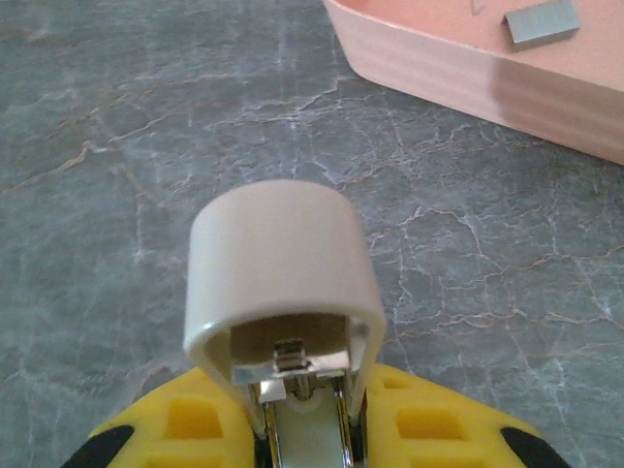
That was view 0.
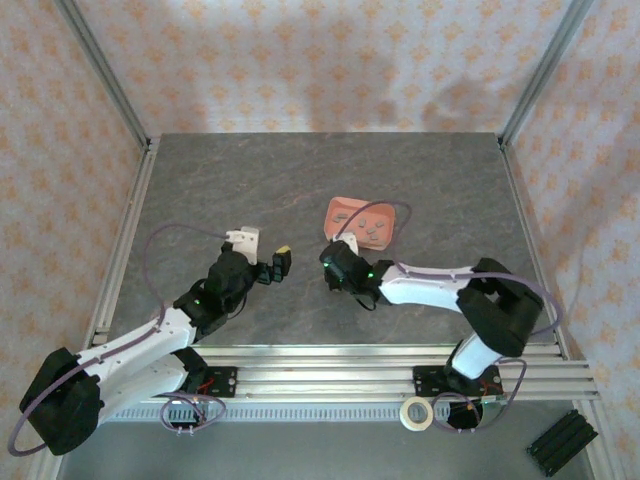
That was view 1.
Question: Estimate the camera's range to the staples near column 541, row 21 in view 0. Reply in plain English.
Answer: Roughly 5.4 inches from the viewpoint.

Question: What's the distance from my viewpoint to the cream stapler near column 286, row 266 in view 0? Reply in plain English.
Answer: 2.0 inches or so.

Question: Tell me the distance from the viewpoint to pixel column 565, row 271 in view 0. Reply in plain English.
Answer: Estimated at 5.0 inches.

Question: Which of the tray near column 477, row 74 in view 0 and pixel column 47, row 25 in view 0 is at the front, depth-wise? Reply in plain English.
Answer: That's the tray near column 477, row 74 in view 0.

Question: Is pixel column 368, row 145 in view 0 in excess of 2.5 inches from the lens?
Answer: Yes.

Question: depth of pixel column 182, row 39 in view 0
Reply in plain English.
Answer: 6.7 inches or so.

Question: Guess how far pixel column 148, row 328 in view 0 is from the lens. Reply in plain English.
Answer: 5.8 inches, roughly.

